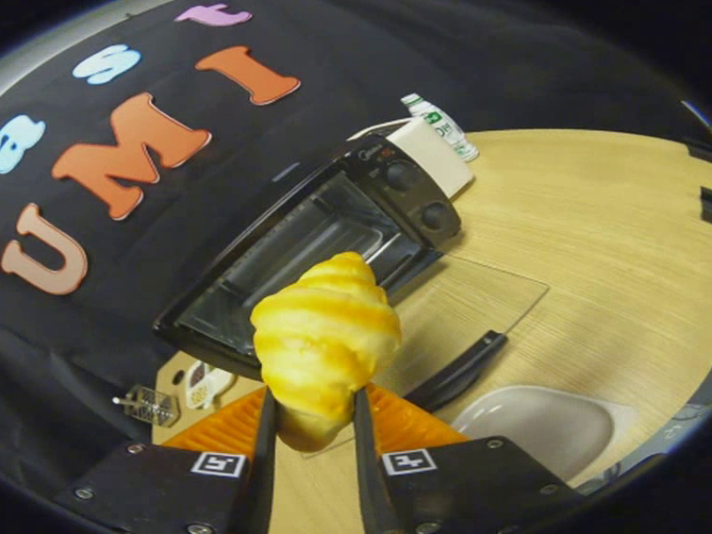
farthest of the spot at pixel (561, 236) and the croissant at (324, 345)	the spot at pixel (561, 236)
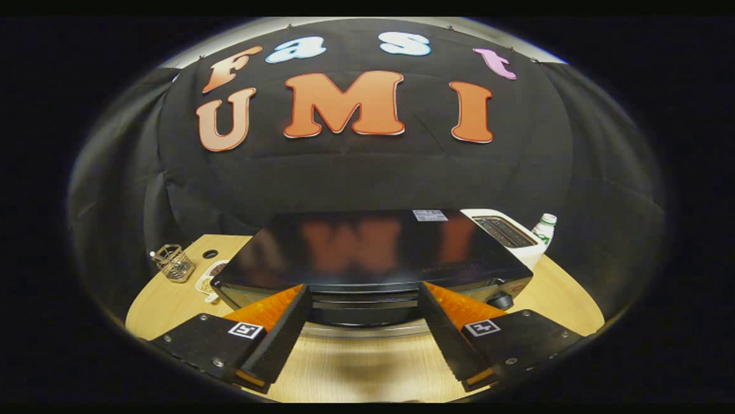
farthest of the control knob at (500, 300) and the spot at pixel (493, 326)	the control knob at (500, 300)
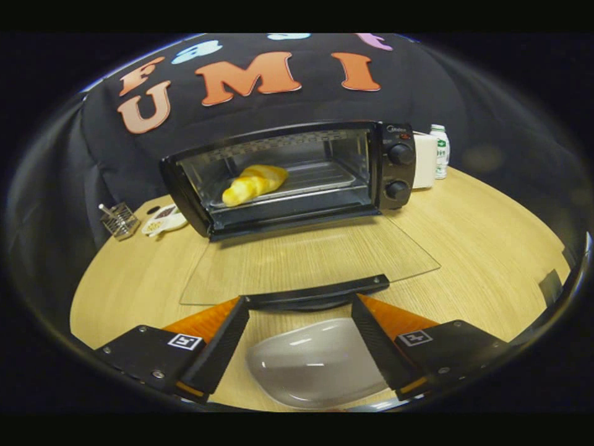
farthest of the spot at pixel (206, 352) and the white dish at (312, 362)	the white dish at (312, 362)
